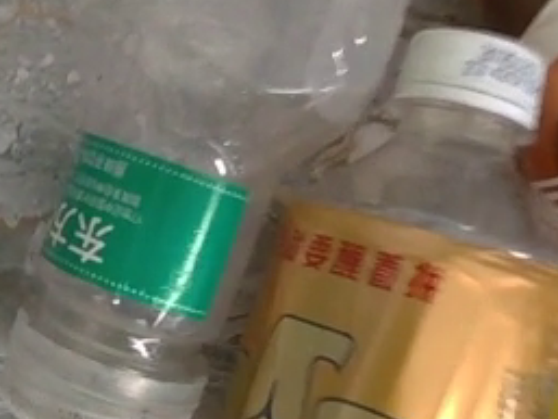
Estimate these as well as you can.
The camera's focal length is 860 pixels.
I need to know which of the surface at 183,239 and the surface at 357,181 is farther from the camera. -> The surface at 357,181 is the farther one.
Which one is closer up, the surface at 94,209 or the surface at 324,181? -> The surface at 94,209 sits closer.
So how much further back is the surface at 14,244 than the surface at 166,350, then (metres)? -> Roughly 0.031 m farther from the camera.
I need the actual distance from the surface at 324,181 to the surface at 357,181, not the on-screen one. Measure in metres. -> About 0.014 m apart.
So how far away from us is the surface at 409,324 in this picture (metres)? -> That's 0.161 m.
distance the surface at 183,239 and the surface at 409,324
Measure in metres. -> approx 0.043 m
